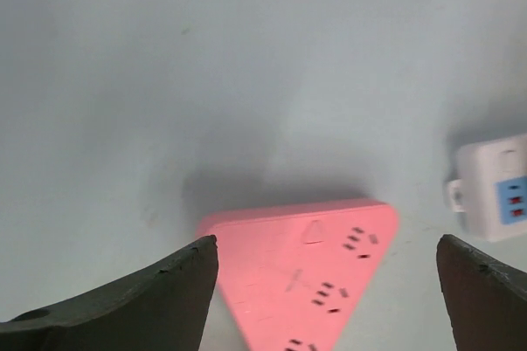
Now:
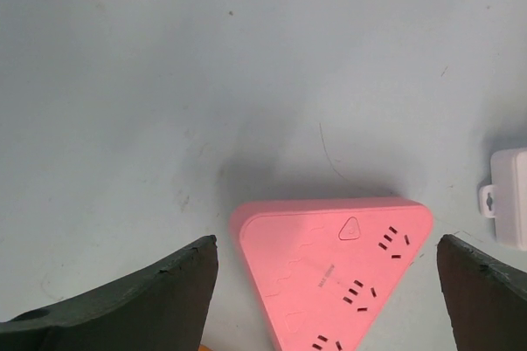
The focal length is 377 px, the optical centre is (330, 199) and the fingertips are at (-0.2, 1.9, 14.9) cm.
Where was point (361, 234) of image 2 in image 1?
[326, 237]
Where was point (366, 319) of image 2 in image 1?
[339, 320]
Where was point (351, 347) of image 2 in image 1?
[326, 349]
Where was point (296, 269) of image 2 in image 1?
[263, 275]
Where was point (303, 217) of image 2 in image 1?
[267, 224]
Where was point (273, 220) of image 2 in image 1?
[237, 228]
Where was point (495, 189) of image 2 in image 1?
[462, 184]
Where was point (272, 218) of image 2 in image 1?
[236, 227]
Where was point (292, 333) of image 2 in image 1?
[264, 339]
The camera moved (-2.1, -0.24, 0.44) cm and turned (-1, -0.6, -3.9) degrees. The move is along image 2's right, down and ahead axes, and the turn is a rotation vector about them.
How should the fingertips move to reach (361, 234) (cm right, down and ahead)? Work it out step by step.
Same point in image 1: (326, 237)
Lens distortion: small
Corrected for the turn = (326, 237) rotated by (1, 0.6, 3.9) degrees = (328, 230)
Disparity in x = 328 - 361 = -33 px
Pixels from centre = 328 - 330 = -2 px
Depth = (focal length · move right - pixels from centre · move ahead) / disparity = (377 · (-2.1) - (-2) · 0.44) / (-33) = (-791.7 - (-0.88)) / (-33) = -790.82 / (-33) = 24.0 cm
Right of the camera = (x - centre x) · depth / focal length = (361 - 330) · 24.0 / 377 = 2.0 cm
Down from the camera = (y - centre y) · depth / focal length = (234 - 199) · 24.0 / 377 = 2.2 cm
From the fingertips = (right, down, depth) - fingertips = (2.0, 2.2, 24.0) - (-0.2, 1.9, 14.9) = (2.2, 0.3, 9.1) cm
Between the fingers? no
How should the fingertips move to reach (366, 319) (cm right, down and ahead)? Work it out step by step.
Same point in image 1: (339, 320)
Lens distortion: small
Corrected for the turn = (339, 320) rotated by (1, 0.6, 3.9) degrees = (335, 313)
Disparity in x = 335 - 366 = -31 px
Pixels from centre = 335 - 330 = 5 px
Depth = (focal length · move right - pixels from centre · move ahead) / disparity = (377 · (-2.1) - 5 · 0.44) / (-31) = (-791.7 - 2.2) / (-31) = -793.9 / (-31) = 25.6 cm
Right of the camera = (x - centre x) · depth / focal length = (366 - 330) · 25.6 / 377 = 2.4 cm
Down from the camera = (y - centre y) · depth / focal length = (319 - 199) · 25.6 / 377 = 8.1 cm
From the fingertips = (right, down, depth) - fingertips = (2.4, 8.1, 25.6) - (-0.2, 1.9, 14.9) = (2.6, 6.2, 10.7) cm
Between the fingers? no
